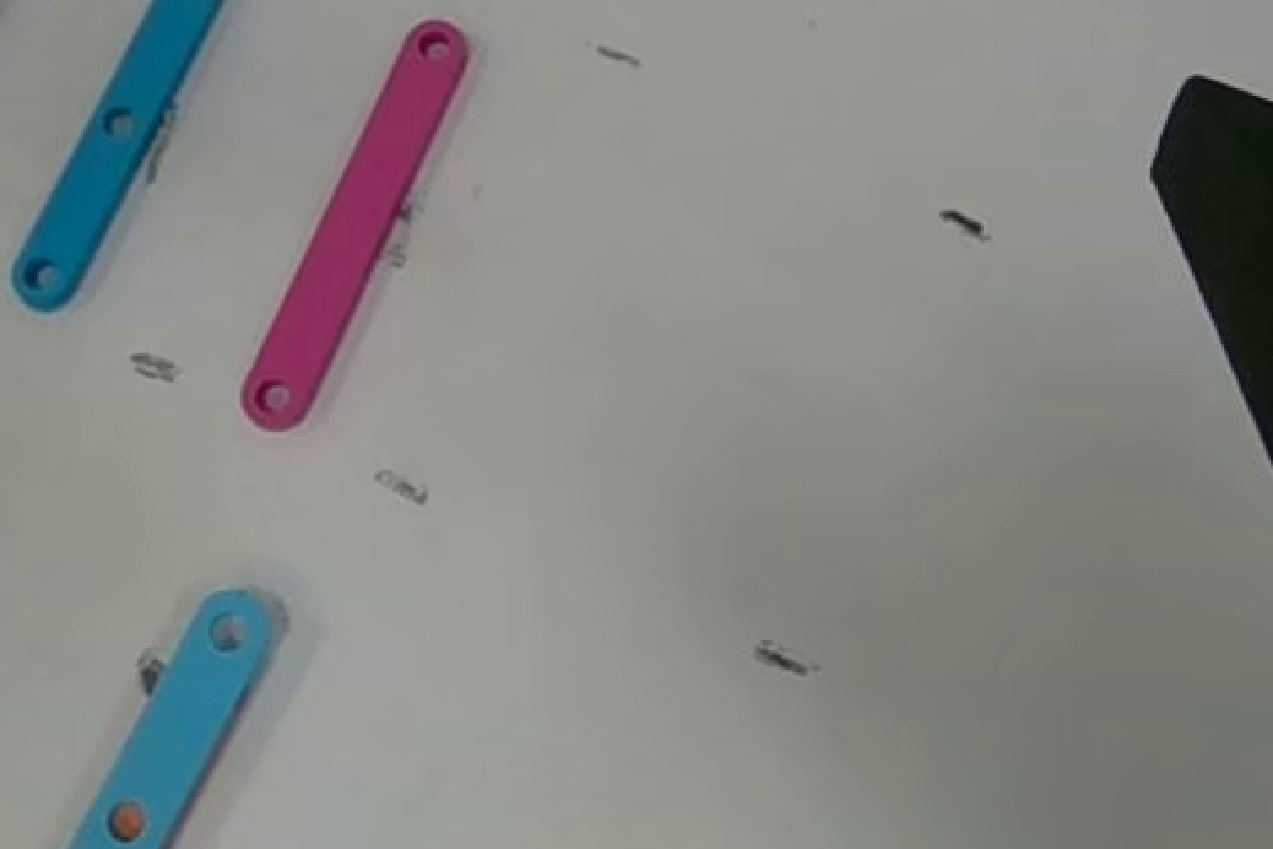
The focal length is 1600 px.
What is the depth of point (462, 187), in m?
0.45
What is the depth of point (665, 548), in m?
0.40
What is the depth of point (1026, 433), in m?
0.41
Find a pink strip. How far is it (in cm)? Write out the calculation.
Location: (317, 307)
Opposite edges: (263, 428), (447, 23)
Apparent span = √((447 - 263)² + (428 - 23)²) = 445 px
Actual span ≈ 12.9 cm
Distance from the camera = focal length × actual span / apparent span = 1600 × 12.9 / 445 = 46.4 cm
